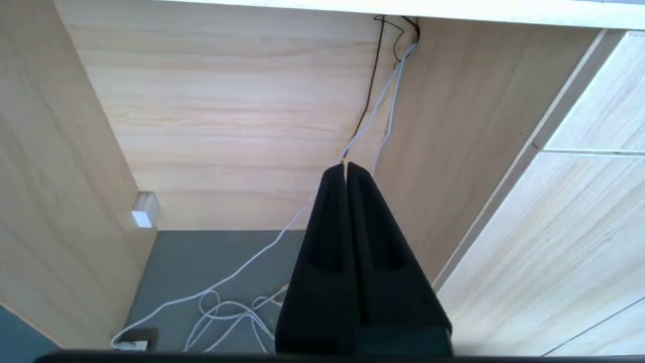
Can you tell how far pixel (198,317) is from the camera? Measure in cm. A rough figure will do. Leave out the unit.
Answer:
104
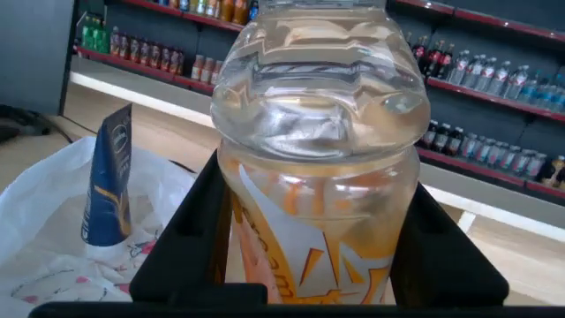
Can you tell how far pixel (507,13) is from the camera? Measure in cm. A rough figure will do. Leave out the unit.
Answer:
151
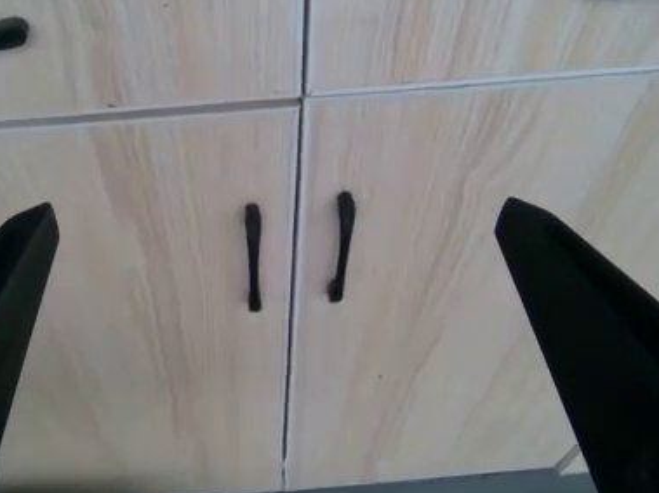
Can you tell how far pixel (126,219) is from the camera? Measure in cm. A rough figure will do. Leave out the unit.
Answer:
42
